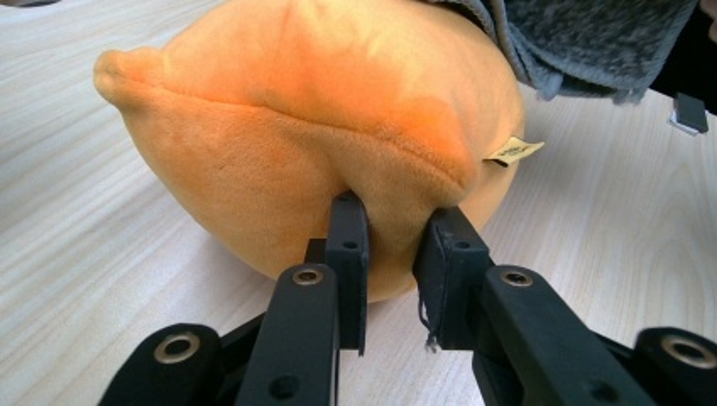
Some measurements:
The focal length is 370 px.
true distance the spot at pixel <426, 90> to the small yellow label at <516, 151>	3.9 cm
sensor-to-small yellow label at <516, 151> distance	11.1 cm
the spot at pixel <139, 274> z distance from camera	15.2 cm
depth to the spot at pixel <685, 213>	21.8 cm
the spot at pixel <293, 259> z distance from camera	11.0 cm
